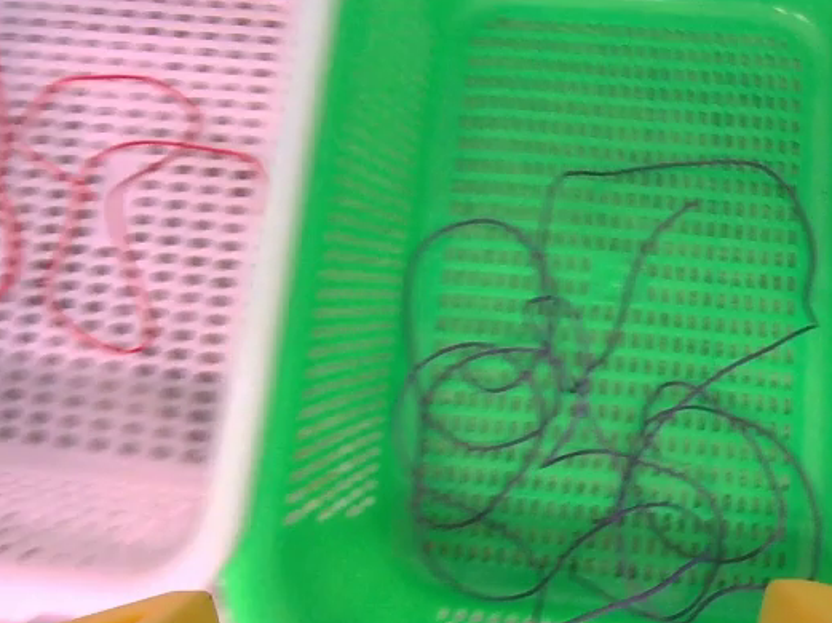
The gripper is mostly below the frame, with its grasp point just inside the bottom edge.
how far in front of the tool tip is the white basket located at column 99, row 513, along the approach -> about 13.2 cm
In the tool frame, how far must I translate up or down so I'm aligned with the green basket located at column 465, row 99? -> 6.6 cm up
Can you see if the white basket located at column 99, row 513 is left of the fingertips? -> yes
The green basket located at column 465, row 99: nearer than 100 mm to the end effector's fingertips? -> no
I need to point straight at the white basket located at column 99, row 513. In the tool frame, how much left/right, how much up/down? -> 15.4 cm left, 8.2 cm down
